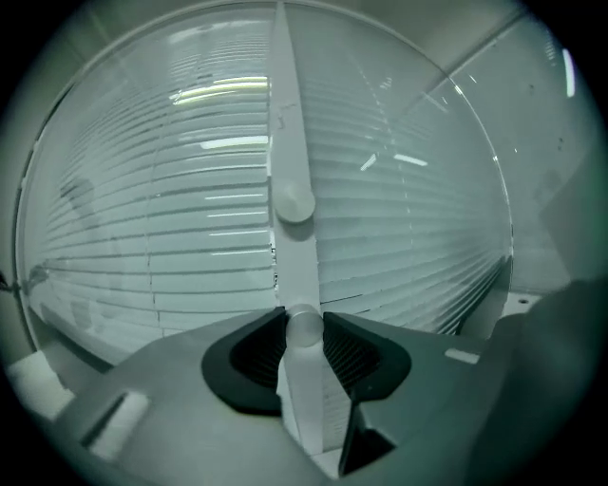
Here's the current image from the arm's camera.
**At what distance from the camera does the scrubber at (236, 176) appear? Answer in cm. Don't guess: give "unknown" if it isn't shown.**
unknown

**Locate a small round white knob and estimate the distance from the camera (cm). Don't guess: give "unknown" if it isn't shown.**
(295, 204), 10.1 cm

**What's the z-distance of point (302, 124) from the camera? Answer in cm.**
11.7 cm

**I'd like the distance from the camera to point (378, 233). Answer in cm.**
16.2 cm

